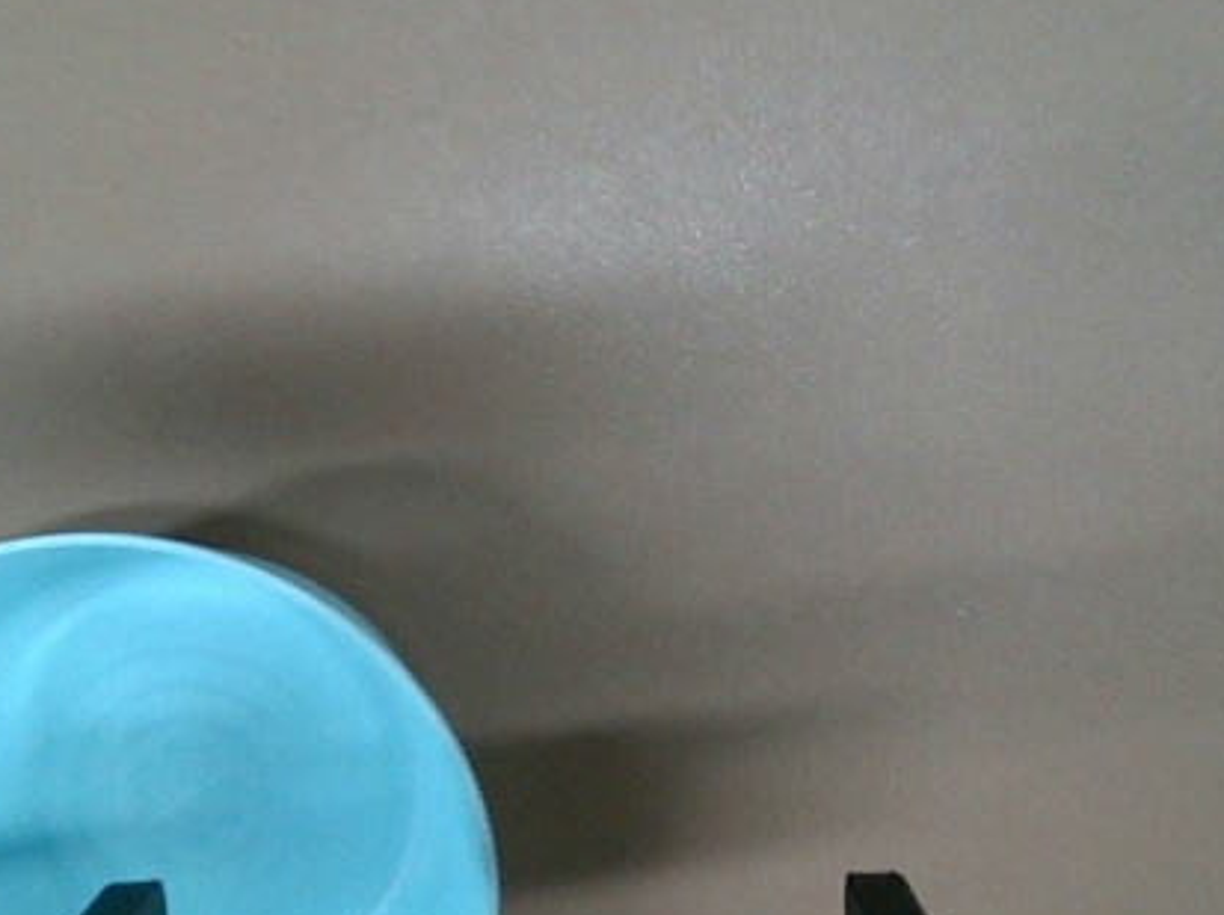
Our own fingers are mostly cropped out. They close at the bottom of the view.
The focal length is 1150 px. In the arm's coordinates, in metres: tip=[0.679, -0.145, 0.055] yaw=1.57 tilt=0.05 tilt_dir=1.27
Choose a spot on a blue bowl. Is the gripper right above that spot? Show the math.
Blue bowl: at (40, 721)
Going straight down, the gripper lands at: (513, 742)
Offset right in the image ≈ -0.091 m
Offset up in the image ≈ 0.008 m
Image right, in the arm's axes = (cos(yaw), sin(yaw)) = (cos(1.57), sin(1.57)) = (0.001, 1.000)
Image up, in the arm's axes = (-sin(yaw), cos(yaw)) = (-1.000, 0.001)
Move = offset right · image right + offset up · image up = -0.091 · (0.001, 1.000) + 0.008 · (-1.000, 0.001) = (-0.008, -0.091) m
Target = tip + move = (0.679, -0.145) + (-0.008, -0.091) = (0.671, -0.236) m
Length of the move = √((-0.008)² + (-0.091)²) = 0.091 m
Lined up (within 0.02 m)? 0.091 ≥ 0.02, so no
